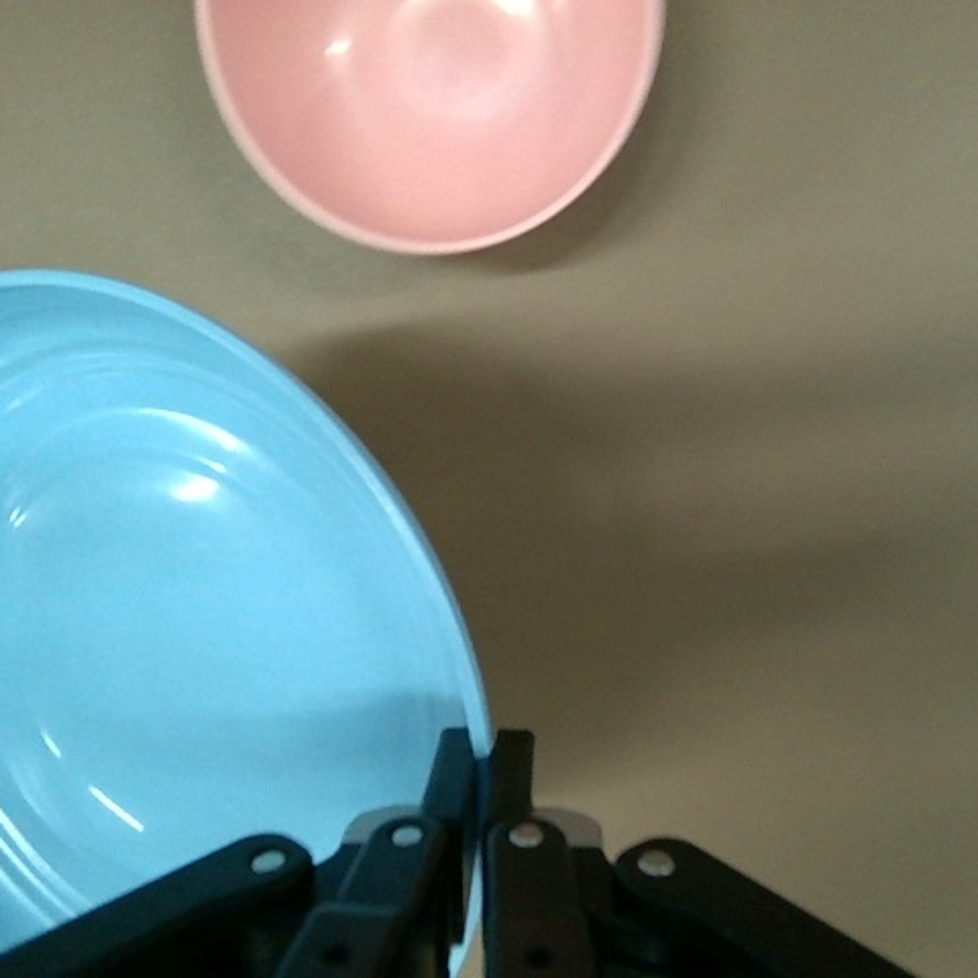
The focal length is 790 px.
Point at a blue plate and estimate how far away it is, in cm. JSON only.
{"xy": [178, 636], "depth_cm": 16.3}
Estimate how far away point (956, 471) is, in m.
0.304
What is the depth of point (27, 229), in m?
0.296
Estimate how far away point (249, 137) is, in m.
0.232
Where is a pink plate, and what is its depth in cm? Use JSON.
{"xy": [430, 127], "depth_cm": 27.1}
